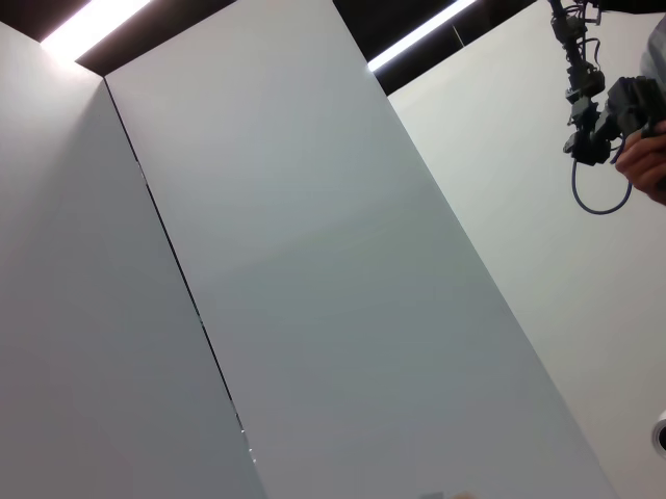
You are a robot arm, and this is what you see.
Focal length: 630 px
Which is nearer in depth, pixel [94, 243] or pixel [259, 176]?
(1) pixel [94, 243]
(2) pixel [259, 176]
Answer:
1
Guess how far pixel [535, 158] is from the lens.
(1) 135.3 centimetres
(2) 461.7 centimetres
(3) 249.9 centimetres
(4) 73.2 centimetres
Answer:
3
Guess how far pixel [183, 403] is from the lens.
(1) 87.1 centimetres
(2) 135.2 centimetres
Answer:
1
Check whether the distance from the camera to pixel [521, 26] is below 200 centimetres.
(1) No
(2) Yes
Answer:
1
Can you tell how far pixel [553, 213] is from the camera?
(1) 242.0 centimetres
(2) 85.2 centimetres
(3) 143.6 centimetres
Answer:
1
